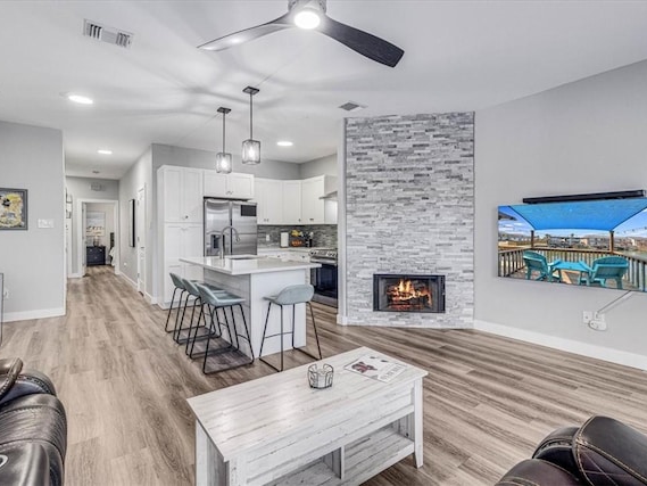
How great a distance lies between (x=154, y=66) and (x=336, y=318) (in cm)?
368

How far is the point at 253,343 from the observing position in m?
3.50

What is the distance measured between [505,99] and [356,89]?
1.72 m

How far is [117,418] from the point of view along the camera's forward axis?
242 cm

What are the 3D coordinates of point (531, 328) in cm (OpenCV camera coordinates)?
(229, 94, 384)

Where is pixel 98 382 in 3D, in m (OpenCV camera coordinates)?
(-1.84, 1.15, 2.96)

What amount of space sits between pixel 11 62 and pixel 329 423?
390 centimetres

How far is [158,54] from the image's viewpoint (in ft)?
9.76

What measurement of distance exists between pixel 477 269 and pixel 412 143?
1.78 metres

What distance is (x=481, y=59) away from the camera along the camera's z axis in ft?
10.0

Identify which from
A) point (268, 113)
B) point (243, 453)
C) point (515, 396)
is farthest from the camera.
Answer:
point (268, 113)

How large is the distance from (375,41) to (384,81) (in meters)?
1.61

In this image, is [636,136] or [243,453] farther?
[636,136]

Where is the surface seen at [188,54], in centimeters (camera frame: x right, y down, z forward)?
(-112, -157, 298)

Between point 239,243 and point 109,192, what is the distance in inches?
235

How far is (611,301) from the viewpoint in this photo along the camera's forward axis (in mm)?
3263

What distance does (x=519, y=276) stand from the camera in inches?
152

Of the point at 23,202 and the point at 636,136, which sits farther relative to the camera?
the point at 23,202

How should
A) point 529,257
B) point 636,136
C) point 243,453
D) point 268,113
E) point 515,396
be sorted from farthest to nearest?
1. point 268,113
2. point 529,257
3. point 636,136
4. point 515,396
5. point 243,453

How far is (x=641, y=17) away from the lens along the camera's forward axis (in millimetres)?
2420

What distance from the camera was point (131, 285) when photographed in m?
7.96

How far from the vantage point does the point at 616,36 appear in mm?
2669

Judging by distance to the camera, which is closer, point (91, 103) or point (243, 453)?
point (243, 453)
